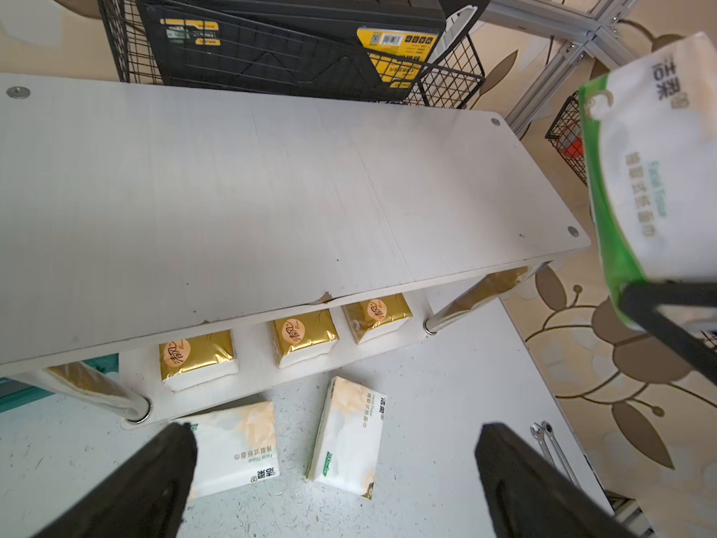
- please estimate depth for the spot at (645, 97)
- Approx. 17.2 centimeters
- Which is nearer to us in this shot, the spot at (469, 244) or the spot at (95, 176)?
- The spot at (95, 176)
- For this image, determine the depth of the spot at (606, 420).
- Approx. 64.6 centimeters
- I want to know how far the spot at (622, 244) is from the spot at (606, 420).
- Approx. 65.3 centimeters
- Estimate how far from the lens the spot at (322, 27) is.
- Approx. 24.0 centimeters
- distance camera the spot at (622, 244)
- Approx. 18.1 centimeters
- What depth would a depth sensor at the camera report for the spot at (529, 521)?
- Approx. 8.0 centimeters
